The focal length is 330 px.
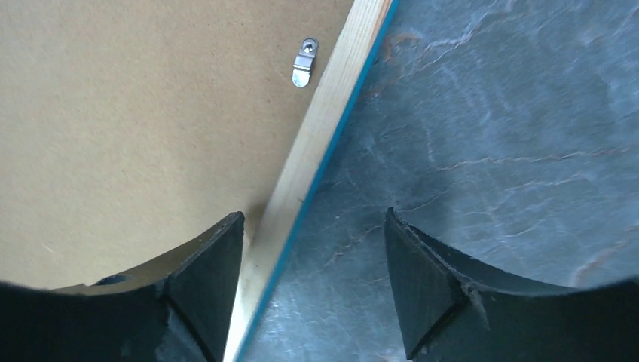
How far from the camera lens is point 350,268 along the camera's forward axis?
15.9 centimetres

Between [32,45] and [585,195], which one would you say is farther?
[32,45]

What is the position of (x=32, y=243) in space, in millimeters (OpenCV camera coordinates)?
(-169, 37, 191)

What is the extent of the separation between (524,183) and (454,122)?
0.135 feet

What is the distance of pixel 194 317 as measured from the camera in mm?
86

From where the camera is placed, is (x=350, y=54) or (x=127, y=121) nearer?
(x=350, y=54)

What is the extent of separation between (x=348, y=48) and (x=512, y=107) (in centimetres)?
7.8

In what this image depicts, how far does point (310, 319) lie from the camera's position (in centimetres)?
16.4

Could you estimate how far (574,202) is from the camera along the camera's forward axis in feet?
0.46

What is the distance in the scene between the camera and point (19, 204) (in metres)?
0.19

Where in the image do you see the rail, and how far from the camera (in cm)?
[331,98], 15.4 cm

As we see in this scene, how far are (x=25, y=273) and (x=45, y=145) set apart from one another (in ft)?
0.25

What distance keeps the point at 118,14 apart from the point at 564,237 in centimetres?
24.6

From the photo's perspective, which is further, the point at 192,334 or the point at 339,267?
the point at 339,267

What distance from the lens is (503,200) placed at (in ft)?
0.48

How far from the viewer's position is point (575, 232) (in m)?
0.14

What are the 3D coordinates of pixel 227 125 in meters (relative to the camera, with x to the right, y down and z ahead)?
(-0.046, -0.029, 0.166)

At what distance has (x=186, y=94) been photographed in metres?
0.17
